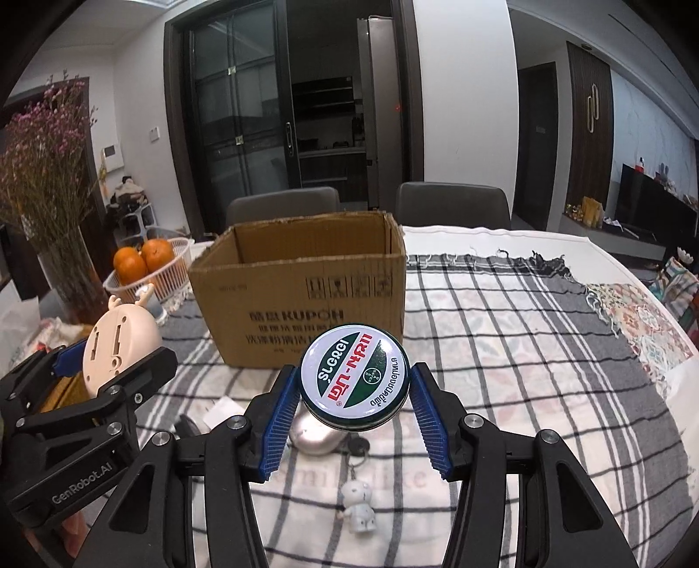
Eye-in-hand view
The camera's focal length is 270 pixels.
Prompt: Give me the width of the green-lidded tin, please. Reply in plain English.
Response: Close to 0.045 meters.

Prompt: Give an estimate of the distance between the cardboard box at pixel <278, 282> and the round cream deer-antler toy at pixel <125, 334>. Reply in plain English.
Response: I get 0.155 meters.

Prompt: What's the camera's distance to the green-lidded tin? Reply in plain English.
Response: Somewhere near 0.105 meters.

